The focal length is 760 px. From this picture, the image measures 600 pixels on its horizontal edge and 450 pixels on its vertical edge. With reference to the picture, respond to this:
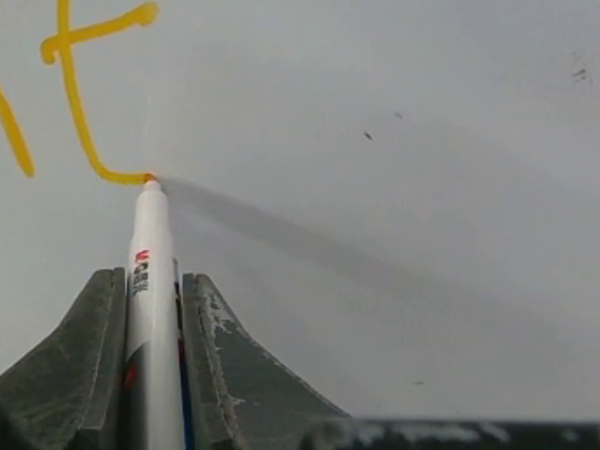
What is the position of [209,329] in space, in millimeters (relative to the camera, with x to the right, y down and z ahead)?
(-13, 15, 110)

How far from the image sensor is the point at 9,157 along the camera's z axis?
0.552ft

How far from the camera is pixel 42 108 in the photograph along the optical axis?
0.538 feet

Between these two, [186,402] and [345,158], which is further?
[345,158]

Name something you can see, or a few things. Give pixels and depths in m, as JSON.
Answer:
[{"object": "white marker", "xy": [152, 258], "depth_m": 0.139}]

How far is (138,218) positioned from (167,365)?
0.186 feet

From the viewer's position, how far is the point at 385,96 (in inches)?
6.98

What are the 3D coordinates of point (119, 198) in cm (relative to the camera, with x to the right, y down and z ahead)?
(-4.4, -0.6, 17.8)

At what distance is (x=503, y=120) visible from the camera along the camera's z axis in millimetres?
186

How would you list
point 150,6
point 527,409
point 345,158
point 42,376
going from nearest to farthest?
1. point 42,376
2. point 150,6
3. point 345,158
4. point 527,409

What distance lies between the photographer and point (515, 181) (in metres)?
0.194

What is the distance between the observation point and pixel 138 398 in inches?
4.03

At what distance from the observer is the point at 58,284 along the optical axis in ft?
0.613

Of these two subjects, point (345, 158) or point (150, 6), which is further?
point (345, 158)

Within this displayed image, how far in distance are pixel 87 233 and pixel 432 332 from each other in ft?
0.312

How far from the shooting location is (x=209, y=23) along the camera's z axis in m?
0.161

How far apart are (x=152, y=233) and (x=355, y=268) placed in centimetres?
6.6

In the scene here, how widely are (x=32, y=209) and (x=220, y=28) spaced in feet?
0.206
